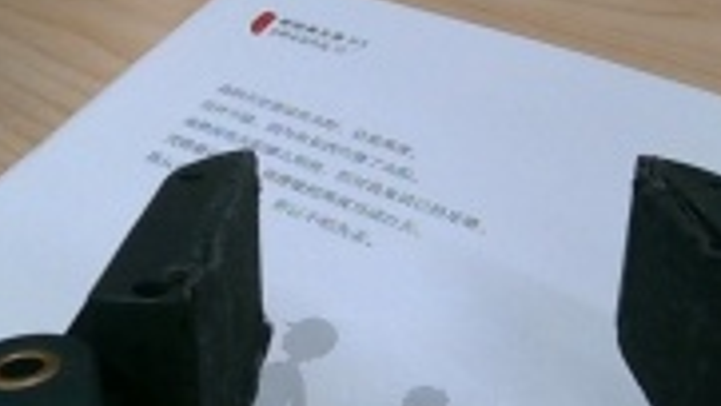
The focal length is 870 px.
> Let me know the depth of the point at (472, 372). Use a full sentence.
The distance from the camera to the point at (472, 372) is 142 millimeters.
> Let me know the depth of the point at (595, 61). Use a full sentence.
The distance from the camera to the point at (595, 61) is 200 millimeters.
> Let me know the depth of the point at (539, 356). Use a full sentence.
The distance from the camera to the point at (539, 356) is 144 millimeters.
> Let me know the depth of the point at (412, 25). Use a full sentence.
The distance from the camera to the point at (412, 25) is 210 millimeters.
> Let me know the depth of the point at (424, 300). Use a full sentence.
The distance from the camera to the point at (424, 300) is 152 millimeters.
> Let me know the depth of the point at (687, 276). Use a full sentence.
The distance from the camera to the point at (687, 276) is 87 millimeters.
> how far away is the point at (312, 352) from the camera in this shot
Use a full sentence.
From the lens, the point at (312, 352) is about 145 millimeters away.
